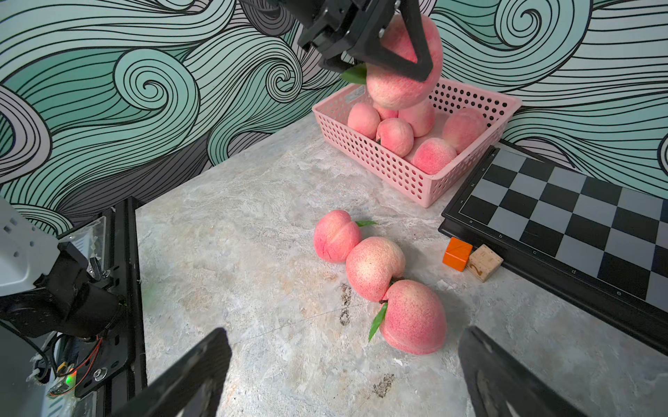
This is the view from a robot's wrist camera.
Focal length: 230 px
Judging by the image, how wide do you think the peach at 376,259 is? 3.0 inches
Compare the depth of the peach at 376,259 and the pink basket. Which is farther? The pink basket
